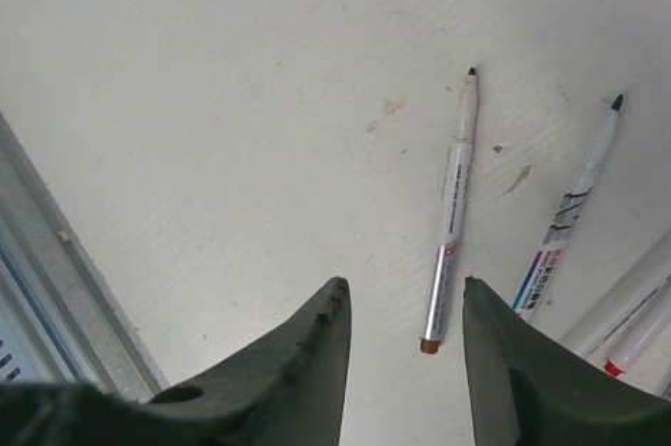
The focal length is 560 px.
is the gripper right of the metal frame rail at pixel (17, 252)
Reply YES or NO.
YES
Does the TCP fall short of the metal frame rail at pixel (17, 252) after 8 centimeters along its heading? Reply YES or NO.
YES
